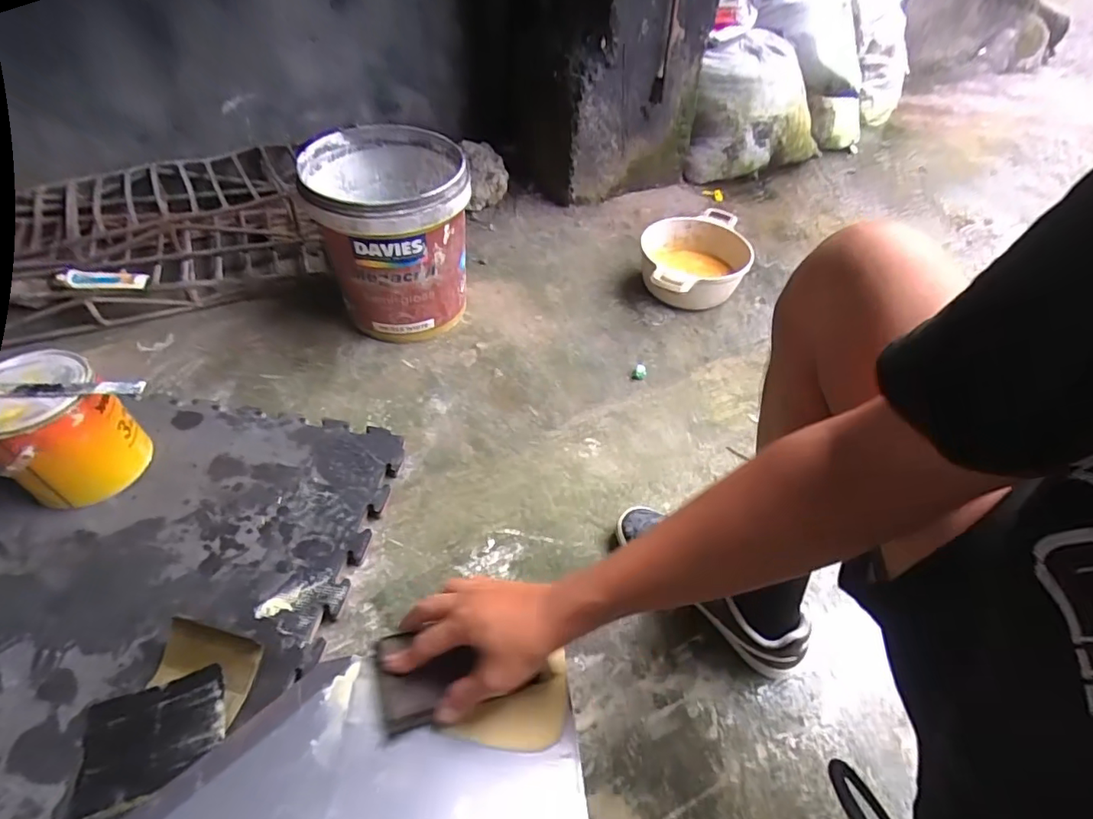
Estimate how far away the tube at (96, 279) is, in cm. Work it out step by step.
Edge pixels: (54, 278), (148, 282)
Physical size ≈ 18.8 cm
Size in the image = √((148 - 54)² + (282 - 278)²) = 94 px
Focal length ≈ 530 px
Depth = focal length × physical size / size in the image = 530 × 18.8 / 94 = 106.0 cm
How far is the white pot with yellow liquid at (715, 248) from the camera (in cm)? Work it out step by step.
Edge pixels: (641, 259), (755, 259)
Physical size ≈ 26.4 cm
Size in the image = 755 - 641 = 114 px
Depth = focal length × physical size / size in the image = 530 × 26.4 / 114 = 122.7 cm
